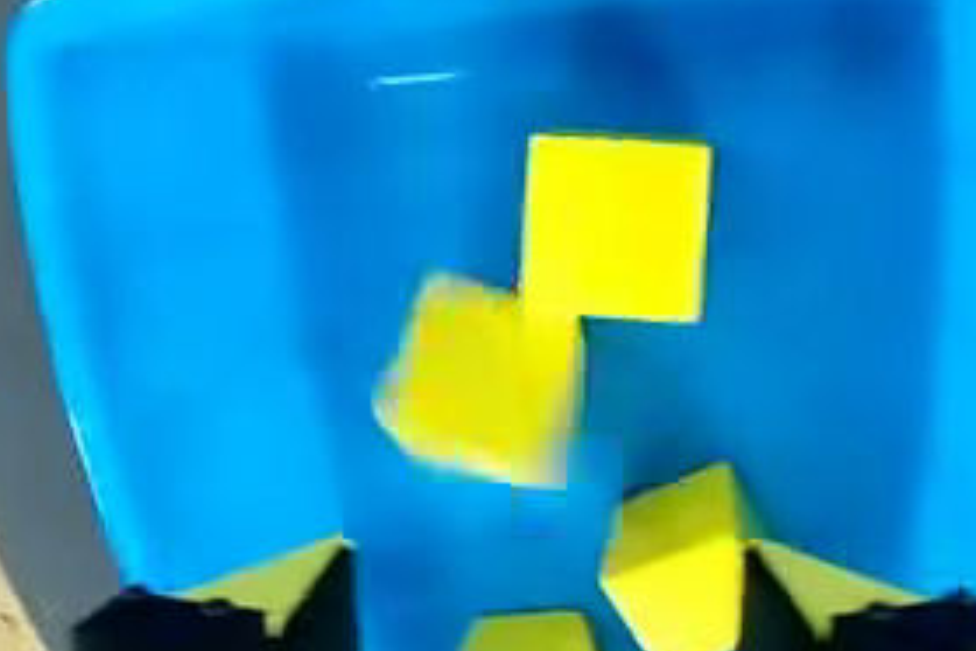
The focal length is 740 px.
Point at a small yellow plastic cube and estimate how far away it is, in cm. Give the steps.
Location: (484, 383)
Opposite edges: (398, 357), (576, 408)
Apparent span = √((576 − 398)² + (408 − 357)²) = 185 px
True span ≈ 3.3 cm
Depth = focal length × true span / apparent span = 740 × 3.3 / 185 = 13.2 cm
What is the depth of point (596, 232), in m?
0.12
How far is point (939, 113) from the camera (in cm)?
13.2
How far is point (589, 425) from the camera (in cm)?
16.4
